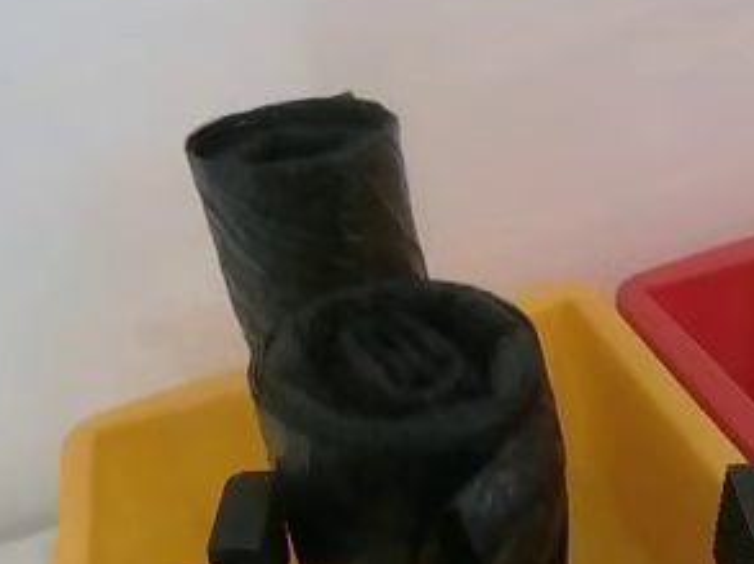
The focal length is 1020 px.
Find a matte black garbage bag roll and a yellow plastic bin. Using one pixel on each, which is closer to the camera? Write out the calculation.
Matte black garbage bag roll: at (302, 181), depth ≈ 21.2 cm
Yellow plastic bin: at (147, 467), depth ≈ 34.9 cm
Compare the depths: 21.2 < 34.9
Closer to the camera: matte black garbage bag roll
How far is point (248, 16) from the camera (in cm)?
33.0
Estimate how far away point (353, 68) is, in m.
0.345
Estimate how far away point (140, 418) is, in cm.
34.4
